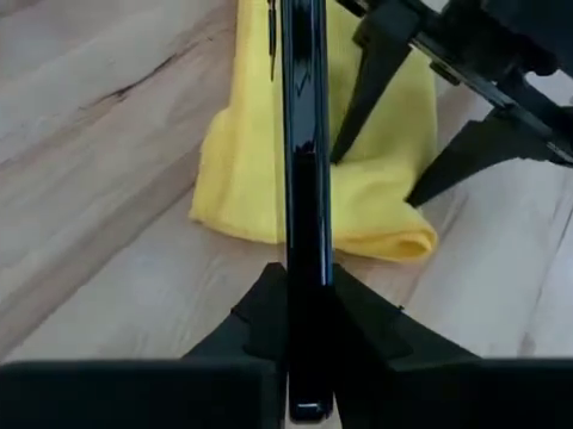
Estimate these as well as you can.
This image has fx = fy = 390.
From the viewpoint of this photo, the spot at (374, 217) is 23.2 centimetres away.
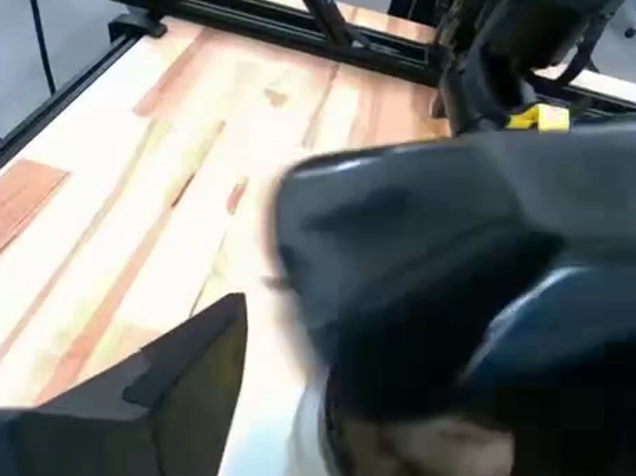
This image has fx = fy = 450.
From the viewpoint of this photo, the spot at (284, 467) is 24.2 centimetres away.
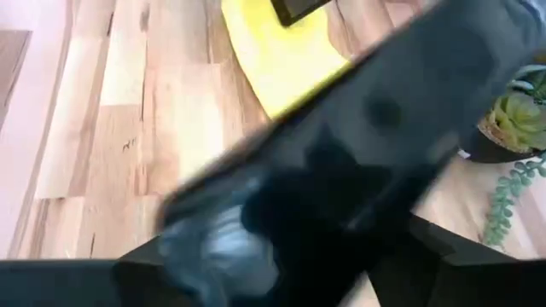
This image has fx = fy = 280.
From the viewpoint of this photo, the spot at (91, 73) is 31.6 centimetres away.
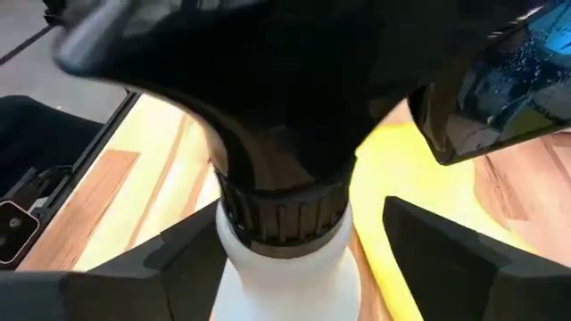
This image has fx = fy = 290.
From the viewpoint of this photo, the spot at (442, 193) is 30.1 centimetres away.
